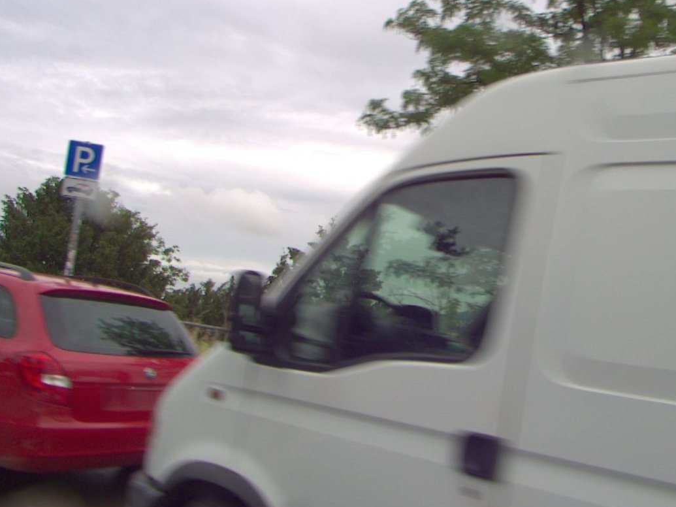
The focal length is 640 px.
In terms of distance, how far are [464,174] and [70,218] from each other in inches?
945

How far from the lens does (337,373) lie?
7.59ft

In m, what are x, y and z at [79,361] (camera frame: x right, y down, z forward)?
(-1.64, 0.68, 4.32)

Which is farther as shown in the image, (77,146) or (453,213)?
(77,146)

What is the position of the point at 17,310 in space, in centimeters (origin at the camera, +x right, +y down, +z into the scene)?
(-209, 38, 453)

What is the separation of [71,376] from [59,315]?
402mm

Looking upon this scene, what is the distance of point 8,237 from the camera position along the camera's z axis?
2319 cm

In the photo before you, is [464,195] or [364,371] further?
[464,195]

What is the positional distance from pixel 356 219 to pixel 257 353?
63 centimetres

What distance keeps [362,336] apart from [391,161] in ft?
2.09

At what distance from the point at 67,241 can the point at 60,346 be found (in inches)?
756

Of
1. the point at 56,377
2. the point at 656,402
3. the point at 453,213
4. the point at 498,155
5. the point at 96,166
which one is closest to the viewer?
the point at 656,402

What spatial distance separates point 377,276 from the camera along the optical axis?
2421 mm

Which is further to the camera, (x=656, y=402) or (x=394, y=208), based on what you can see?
(x=394, y=208)

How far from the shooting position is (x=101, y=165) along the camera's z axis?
812 centimetres

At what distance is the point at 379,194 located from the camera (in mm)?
2445

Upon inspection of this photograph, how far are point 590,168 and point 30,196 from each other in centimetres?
2458

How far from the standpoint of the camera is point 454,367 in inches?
79.2

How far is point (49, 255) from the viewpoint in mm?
22535

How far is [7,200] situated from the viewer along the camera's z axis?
23718 mm

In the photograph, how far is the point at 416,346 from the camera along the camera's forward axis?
2.22 metres

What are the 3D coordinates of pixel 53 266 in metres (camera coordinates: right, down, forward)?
(-9.41, 0.48, 23.05)

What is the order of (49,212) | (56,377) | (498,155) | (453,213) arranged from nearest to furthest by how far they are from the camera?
(498,155), (453,213), (56,377), (49,212)
